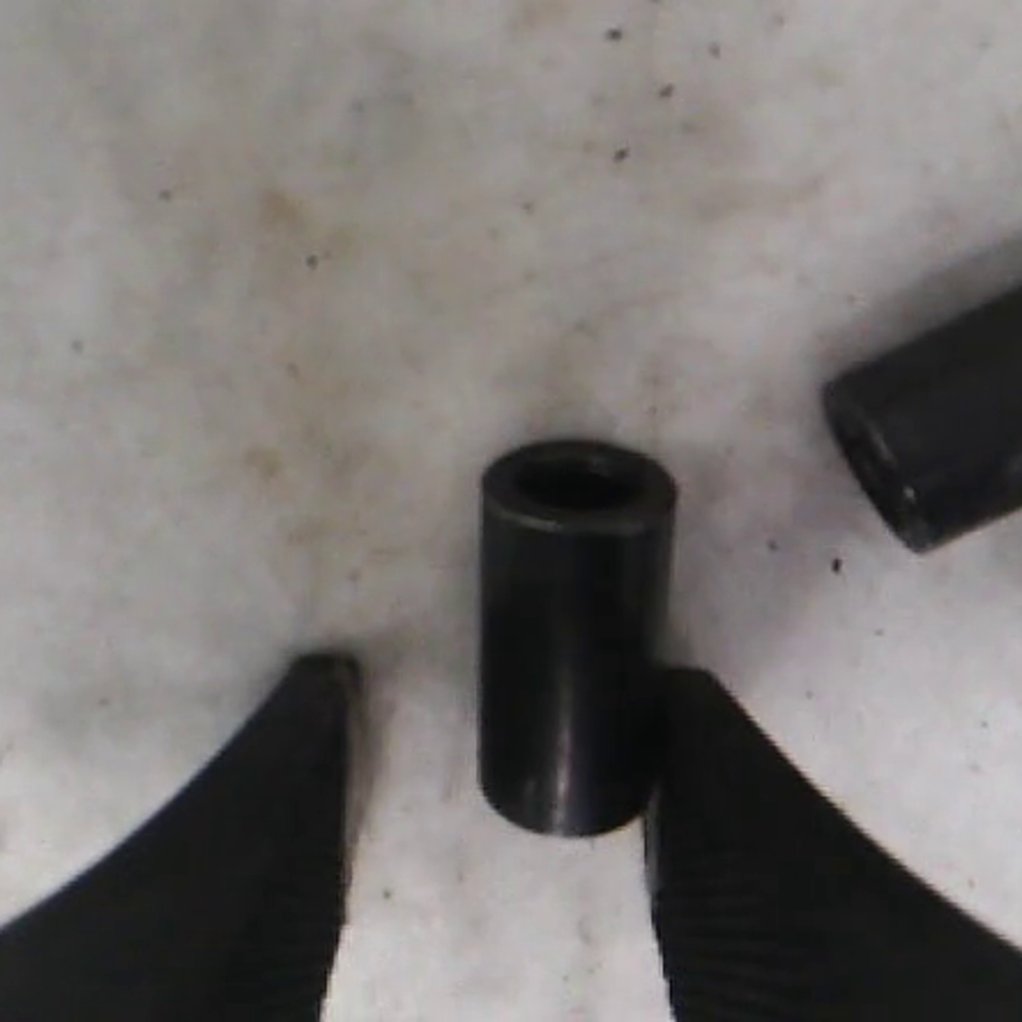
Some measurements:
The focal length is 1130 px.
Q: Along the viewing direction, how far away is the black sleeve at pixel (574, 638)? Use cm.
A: 9.7
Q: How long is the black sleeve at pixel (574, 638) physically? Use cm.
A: 3.7
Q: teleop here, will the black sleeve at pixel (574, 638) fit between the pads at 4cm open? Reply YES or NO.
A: YES
